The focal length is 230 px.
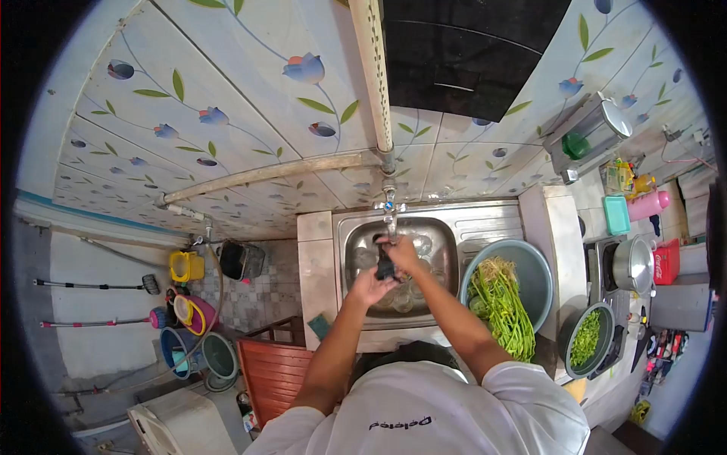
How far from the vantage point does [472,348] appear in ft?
1.163

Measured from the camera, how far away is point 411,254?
539mm

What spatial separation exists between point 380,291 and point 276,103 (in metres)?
0.478

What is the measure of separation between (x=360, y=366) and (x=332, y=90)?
26.59 inches

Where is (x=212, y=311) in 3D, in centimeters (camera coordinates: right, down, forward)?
(-117.7, 55.8, 138.8)

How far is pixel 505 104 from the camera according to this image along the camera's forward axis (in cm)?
21.1

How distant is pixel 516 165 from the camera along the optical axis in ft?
1.522

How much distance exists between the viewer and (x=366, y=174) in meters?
0.524

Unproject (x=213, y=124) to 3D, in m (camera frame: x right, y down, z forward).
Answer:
(-0.226, -0.161, 0.251)

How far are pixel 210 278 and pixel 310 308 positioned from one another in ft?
4.661

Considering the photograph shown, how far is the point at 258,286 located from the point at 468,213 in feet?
4.741

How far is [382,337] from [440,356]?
239mm

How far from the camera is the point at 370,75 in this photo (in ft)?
0.631

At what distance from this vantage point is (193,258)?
1484 millimetres

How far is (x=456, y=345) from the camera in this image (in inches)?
15.57

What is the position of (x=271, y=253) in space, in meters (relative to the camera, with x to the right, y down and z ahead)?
(-0.710, 0.119, 1.573)

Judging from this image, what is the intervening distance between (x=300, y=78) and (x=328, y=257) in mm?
624

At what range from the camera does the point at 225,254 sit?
142.8 centimetres
